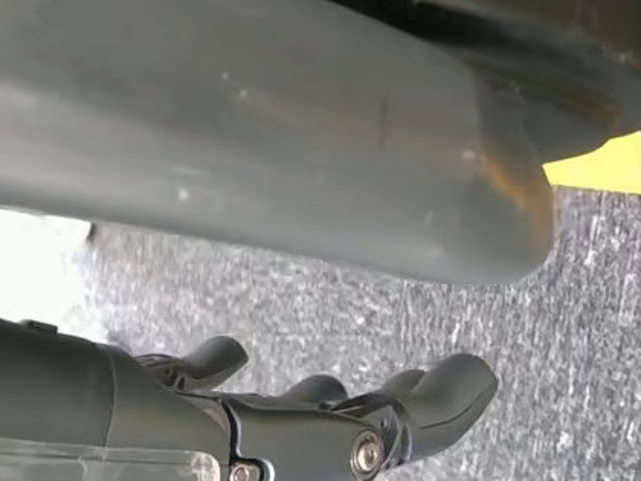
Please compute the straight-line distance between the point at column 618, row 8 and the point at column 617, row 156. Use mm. The vector from the point at column 618, row 8 to the point at column 617, row 156 has a length of 580 mm.
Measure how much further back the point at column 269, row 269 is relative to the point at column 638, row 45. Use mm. In this image, the point at column 269, row 269 is behind the point at column 638, row 45 by roughly 945 mm.
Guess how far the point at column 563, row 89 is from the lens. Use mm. The distance from the camera to the point at column 563, row 89 is 83 mm.
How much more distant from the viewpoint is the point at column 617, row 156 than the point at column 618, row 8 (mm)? Depth-wise, the point at column 617, row 156 exceeds the point at column 618, row 8 by 527 mm.
